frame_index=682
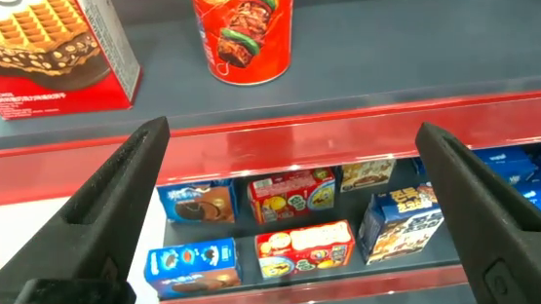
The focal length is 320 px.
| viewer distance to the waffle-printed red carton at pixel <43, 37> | 6.9 in |
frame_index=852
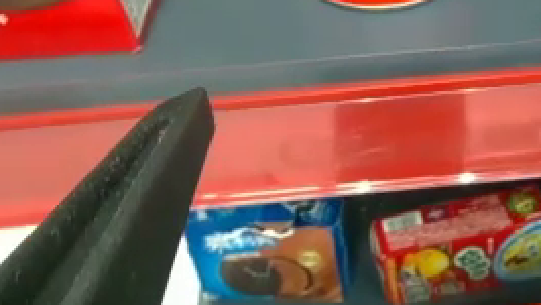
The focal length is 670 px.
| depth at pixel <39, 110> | 9.5 in |
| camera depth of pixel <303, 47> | 8.9 in |
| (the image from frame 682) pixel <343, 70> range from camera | 9.3 in |
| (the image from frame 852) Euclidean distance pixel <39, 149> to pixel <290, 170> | 3.2 in |
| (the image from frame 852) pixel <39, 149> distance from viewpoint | 9.3 in |
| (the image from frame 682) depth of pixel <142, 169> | 3.9 in |
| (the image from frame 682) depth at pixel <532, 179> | 20.3 in |
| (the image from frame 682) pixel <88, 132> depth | 8.3 in |
